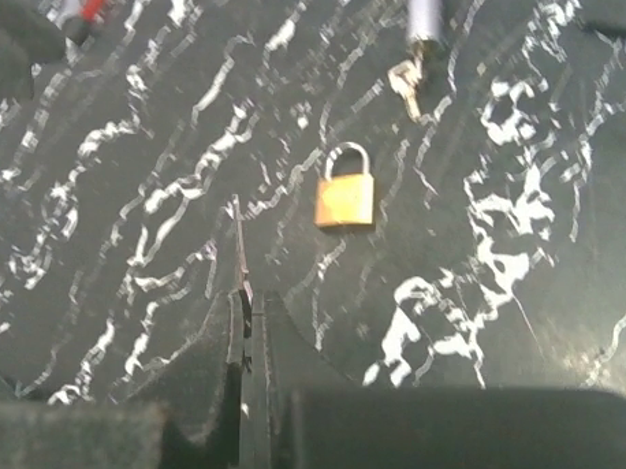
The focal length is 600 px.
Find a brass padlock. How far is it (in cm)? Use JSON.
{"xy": [345, 207], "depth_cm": 36.5}
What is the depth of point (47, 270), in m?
0.49
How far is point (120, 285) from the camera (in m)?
0.45
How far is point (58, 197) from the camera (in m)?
0.52
